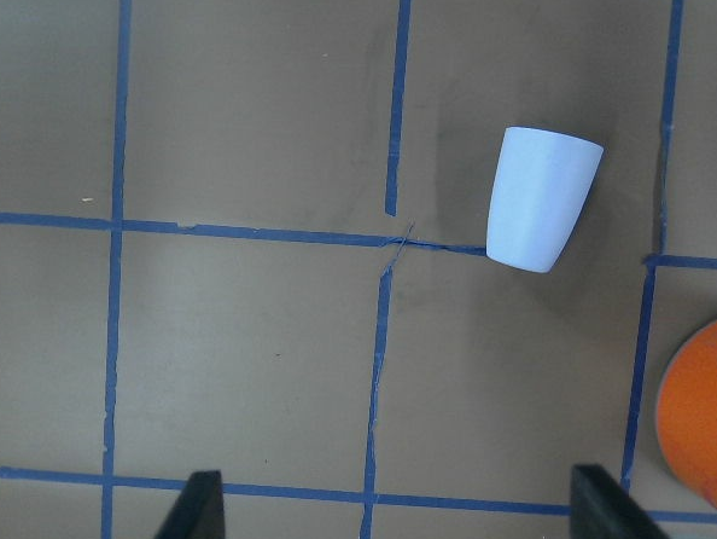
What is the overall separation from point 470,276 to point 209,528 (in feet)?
1.324

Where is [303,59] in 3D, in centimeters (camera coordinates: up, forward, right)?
(18.3, 49.2, -4.8)

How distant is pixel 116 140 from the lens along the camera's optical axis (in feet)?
1.629

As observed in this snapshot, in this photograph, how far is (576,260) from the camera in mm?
507

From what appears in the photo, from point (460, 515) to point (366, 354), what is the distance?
176mm

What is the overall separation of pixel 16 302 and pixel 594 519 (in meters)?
0.526

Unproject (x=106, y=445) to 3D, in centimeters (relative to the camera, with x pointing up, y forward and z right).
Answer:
(-16.4, 51.5, -23.4)

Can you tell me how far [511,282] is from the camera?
0.508 m

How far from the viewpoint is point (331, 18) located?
0.490 meters

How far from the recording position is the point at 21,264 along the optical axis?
0.503 meters

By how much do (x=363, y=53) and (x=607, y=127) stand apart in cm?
22.4

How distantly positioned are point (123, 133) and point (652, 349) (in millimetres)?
514

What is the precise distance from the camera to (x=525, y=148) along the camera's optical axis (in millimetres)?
437

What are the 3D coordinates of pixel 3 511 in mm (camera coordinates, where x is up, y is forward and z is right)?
(-229, 520, -337)

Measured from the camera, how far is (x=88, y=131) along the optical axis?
49.6 cm

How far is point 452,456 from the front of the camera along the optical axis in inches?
20.40

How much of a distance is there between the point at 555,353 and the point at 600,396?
58 mm

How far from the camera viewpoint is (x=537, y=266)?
0.455m
